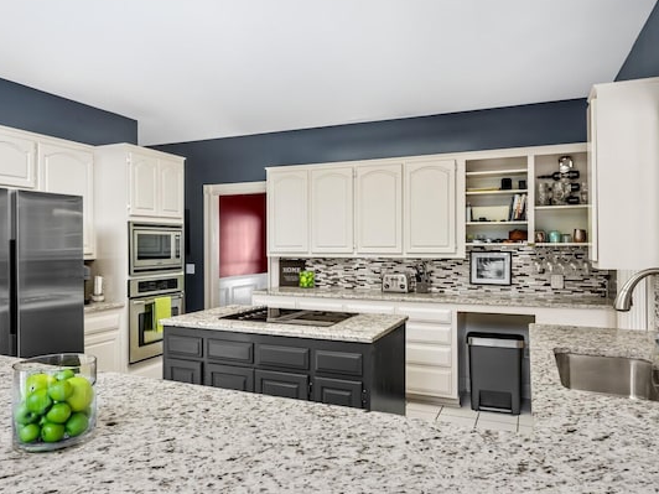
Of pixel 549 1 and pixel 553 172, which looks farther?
pixel 553 172

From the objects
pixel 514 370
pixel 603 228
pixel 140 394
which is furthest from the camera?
pixel 514 370

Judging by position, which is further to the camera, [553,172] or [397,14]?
[553,172]

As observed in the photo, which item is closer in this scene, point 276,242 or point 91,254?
point 91,254

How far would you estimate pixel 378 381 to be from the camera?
2.69 m

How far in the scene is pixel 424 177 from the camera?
4.59 metres

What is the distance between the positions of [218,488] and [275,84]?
11.8ft

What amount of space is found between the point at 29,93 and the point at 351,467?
171 inches

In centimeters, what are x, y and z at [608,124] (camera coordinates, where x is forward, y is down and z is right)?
(254, -63, 143)

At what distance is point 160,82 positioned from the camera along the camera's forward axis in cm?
392

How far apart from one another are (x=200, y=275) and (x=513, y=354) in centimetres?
367

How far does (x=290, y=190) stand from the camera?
16.9 ft

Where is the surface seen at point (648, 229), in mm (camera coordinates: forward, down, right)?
(2480, -87, 1593)

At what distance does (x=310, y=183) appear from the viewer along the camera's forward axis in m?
5.07

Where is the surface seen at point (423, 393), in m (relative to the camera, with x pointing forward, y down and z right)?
(4.29, 1.27, 0.81)

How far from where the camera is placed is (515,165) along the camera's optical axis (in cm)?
460

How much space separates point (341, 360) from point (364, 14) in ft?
6.42

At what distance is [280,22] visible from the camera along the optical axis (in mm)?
2901

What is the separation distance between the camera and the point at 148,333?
4490 millimetres

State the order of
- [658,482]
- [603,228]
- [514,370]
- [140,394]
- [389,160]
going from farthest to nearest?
[389,160] → [514,370] → [603,228] → [140,394] → [658,482]

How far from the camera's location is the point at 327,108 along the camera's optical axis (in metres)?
4.69

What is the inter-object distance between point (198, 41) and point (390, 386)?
8.11 feet

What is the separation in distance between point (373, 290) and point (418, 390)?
1.19 m
